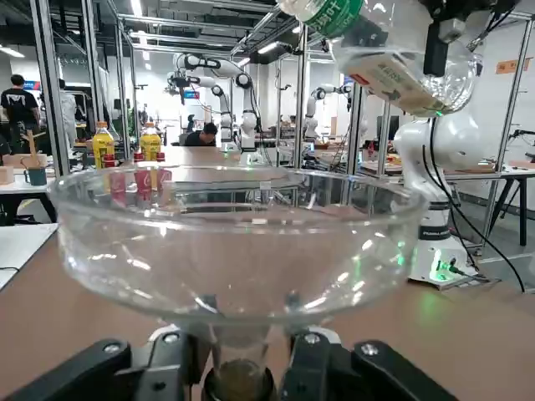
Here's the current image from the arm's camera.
Question: In camera terms, does the TCP go up or down to point at the funnel @ 242,255?
Answer: Up.

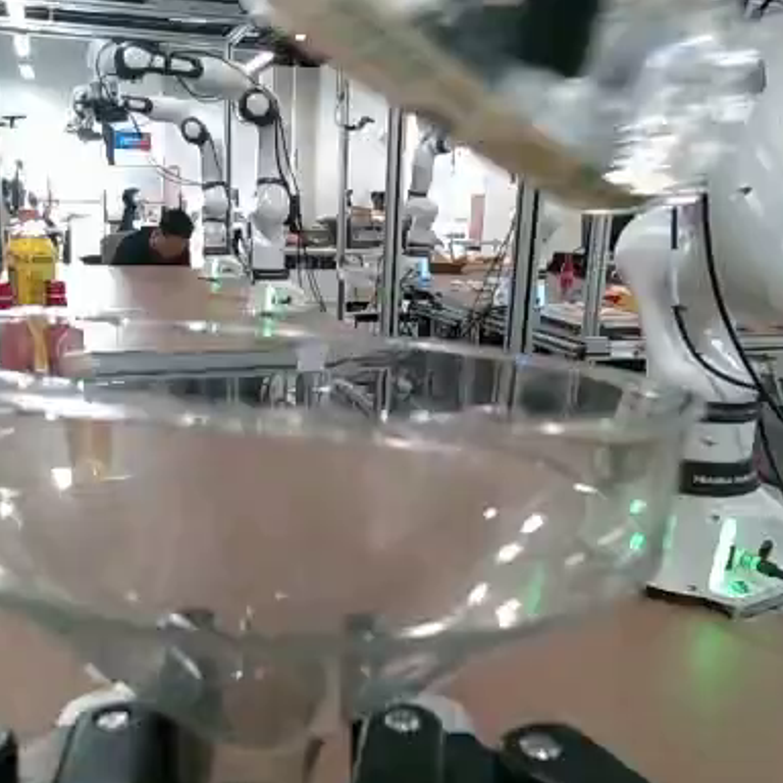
Question: In camera terms, does the TCP go up or down to point at the funnel @ 272,523?
Answer: Up.

